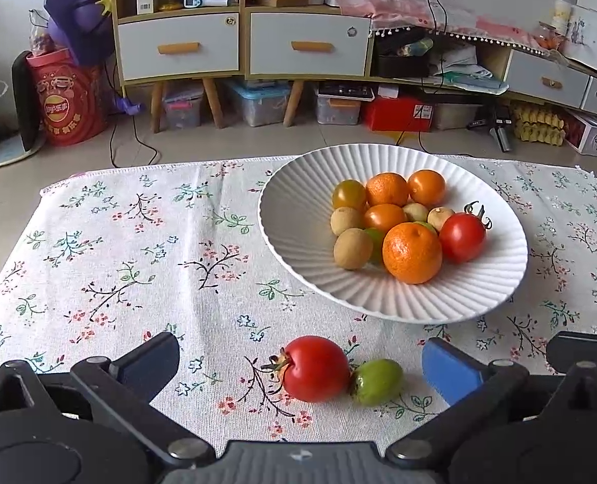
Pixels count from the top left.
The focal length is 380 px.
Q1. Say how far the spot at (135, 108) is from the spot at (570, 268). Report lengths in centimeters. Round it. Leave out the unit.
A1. 115

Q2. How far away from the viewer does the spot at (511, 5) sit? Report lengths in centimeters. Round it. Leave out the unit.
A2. 117

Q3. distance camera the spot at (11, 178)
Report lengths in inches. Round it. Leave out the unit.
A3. 38

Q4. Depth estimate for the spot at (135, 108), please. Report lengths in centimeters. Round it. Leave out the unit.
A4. 104

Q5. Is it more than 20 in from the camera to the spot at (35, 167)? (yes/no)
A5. yes

